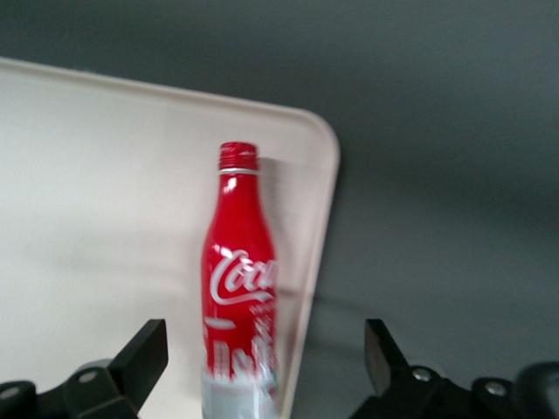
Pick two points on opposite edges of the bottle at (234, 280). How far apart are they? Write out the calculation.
Physical span ≈ 5.0 cm
Opposite edges: (202, 280), (275, 280)
Span in pixels = 275 - 202 = 73 px
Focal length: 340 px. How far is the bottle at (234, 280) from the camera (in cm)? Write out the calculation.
Distance from the camera = focal length · physical span / span in pixels = 340 · 5.0 / 73 = 23.3 cm
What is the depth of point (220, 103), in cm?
27.9
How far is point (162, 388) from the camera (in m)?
0.27
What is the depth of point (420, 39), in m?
0.28
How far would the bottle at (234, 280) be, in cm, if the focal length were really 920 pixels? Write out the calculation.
Distance from the camera = focal length · physical span / span in pixels = 920 · 5.0 / 73 = 63.0 cm
